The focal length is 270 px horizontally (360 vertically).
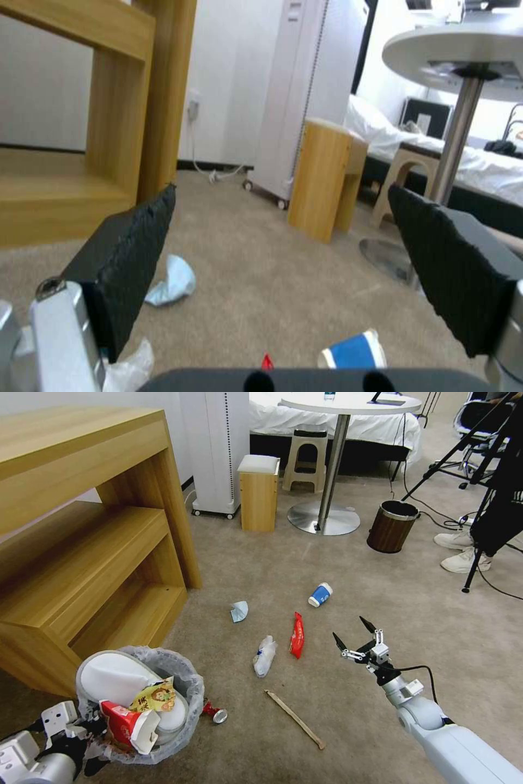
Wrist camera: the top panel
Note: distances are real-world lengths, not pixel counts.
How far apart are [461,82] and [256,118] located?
4.291 ft

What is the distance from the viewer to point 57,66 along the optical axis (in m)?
1.07

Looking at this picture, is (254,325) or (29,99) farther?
(29,99)

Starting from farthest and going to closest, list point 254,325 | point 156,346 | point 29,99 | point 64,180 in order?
point 29,99
point 64,180
point 254,325
point 156,346

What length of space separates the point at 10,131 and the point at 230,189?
3.284 feet

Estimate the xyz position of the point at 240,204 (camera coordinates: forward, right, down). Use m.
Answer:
(1.420, -0.126, 0.031)

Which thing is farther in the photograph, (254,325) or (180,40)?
(180,40)

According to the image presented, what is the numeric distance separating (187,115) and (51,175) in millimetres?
935

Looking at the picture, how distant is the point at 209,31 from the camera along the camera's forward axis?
1.61 meters

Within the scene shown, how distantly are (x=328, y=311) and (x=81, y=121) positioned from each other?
120.5cm

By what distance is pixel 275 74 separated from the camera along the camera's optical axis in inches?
62.77

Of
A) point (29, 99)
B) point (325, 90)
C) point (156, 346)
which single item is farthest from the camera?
point (325, 90)

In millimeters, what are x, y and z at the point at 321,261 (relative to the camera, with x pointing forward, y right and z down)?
(1072, 231, 197)

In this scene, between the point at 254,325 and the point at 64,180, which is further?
the point at 64,180

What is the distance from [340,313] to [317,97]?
102.0 centimetres

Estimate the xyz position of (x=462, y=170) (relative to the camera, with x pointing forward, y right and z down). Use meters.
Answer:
(2.097, 1.579, -0.155)

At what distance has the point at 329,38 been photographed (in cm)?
147.5

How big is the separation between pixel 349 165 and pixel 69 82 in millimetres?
1273

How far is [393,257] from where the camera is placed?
133.3 centimetres

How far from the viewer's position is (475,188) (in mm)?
2068

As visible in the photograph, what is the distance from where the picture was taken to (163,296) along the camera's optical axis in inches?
22.81

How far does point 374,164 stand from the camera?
8.356ft

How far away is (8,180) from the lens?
65.8cm
